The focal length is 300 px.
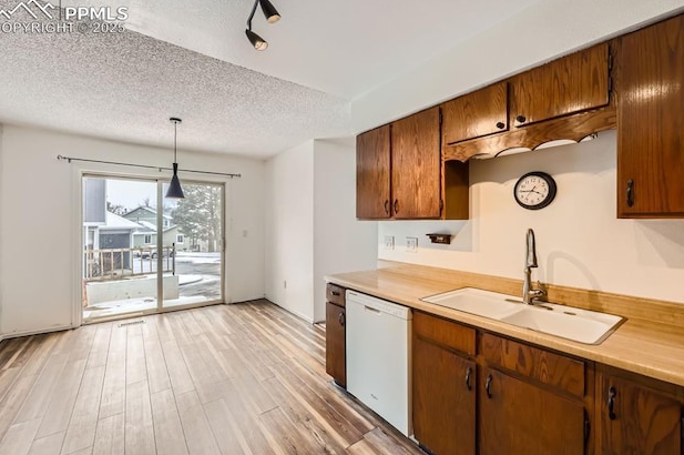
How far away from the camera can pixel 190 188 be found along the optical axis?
4818mm

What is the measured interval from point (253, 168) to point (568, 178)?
15.1 feet

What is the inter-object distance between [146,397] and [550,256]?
3018 millimetres

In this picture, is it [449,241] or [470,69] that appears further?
[449,241]

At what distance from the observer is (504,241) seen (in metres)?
1.94

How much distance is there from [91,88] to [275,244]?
308cm

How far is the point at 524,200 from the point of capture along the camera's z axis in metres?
1.84

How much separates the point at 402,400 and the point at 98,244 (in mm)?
4632

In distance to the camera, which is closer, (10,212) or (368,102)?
(368,102)

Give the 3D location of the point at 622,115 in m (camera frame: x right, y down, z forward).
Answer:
(1.18, -0.47, 1.26)

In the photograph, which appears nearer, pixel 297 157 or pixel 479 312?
pixel 479 312

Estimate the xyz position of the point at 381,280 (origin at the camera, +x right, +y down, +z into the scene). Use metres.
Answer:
(0.31, 0.41, 2.34)

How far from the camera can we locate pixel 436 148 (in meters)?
2.03

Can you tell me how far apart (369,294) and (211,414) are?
143 cm

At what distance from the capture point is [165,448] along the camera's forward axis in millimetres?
1798

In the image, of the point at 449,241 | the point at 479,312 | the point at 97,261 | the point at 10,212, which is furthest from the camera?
the point at 97,261

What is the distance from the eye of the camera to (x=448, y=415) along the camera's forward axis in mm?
1577

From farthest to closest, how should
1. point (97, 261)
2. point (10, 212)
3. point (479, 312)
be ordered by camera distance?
1. point (97, 261)
2. point (10, 212)
3. point (479, 312)

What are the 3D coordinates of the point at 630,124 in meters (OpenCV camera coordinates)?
(1.20, -0.42, 1.24)

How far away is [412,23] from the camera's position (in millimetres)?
1654

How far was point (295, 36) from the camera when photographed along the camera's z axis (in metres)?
1.74

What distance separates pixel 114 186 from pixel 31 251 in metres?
1.22
